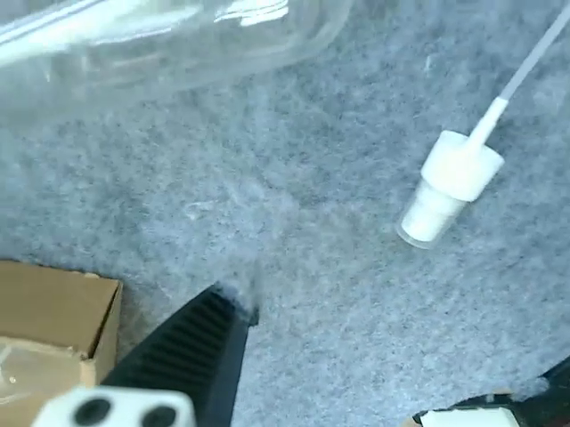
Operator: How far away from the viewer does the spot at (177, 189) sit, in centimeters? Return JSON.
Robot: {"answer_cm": 15.3}
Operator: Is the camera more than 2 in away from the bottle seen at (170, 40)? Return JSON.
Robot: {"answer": true}
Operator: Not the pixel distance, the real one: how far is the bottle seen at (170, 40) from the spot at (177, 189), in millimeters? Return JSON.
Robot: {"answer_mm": 53}
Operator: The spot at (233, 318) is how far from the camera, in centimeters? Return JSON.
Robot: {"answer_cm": 11.1}
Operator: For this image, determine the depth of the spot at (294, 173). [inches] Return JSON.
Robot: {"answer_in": 5.9}
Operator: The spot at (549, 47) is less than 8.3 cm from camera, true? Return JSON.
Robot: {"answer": false}
